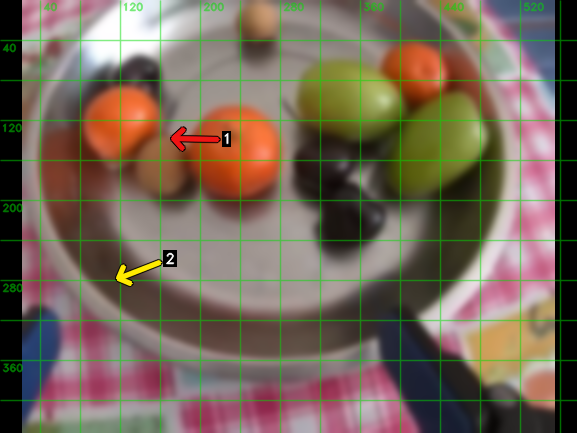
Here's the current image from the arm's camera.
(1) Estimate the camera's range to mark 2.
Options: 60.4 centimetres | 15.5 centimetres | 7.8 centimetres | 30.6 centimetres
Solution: 15.5 centimetres
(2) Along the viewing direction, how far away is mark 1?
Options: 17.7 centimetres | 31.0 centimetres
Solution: 17.7 centimetres
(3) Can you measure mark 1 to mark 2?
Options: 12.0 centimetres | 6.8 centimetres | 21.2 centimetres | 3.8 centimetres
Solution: 6.8 centimetres
